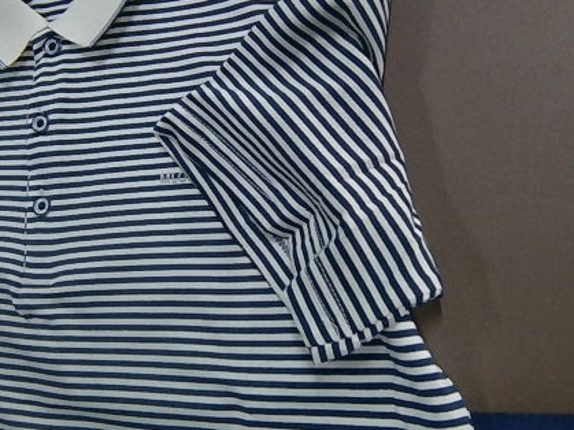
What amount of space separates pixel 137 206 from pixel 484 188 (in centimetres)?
18.2

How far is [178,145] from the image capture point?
0.342m

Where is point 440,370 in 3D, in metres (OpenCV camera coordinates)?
(0.065, 0.066, 0.272)

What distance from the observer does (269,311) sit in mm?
311

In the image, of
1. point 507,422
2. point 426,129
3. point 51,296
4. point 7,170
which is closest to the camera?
point 507,422

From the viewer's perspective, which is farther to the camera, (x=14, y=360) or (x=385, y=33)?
(x=14, y=360)

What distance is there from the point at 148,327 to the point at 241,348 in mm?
55

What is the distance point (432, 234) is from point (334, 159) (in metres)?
0.056

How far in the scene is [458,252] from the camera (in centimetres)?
28.4

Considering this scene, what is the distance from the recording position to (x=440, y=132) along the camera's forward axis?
0.296 metres

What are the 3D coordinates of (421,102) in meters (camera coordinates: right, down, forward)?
(0.064, -0.054, 0.302)

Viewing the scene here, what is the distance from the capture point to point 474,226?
0.283 m

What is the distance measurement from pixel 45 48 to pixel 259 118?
0.163m

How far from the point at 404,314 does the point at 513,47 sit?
13.1cm

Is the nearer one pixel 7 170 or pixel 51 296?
pixel 51 296

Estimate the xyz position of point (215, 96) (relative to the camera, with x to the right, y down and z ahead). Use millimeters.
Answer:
(-37, -62, 329)

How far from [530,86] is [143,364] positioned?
233 mm

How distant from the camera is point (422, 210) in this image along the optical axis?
29.4cm

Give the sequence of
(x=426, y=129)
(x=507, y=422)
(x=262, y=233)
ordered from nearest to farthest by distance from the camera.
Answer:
(x=507, y=422) → (x=426, y=129) → (x=262, y=233)

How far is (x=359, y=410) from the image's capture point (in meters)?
0.286

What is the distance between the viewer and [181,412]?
31.8 cm

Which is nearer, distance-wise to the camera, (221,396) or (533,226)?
(533,226)

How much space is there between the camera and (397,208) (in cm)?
27.9
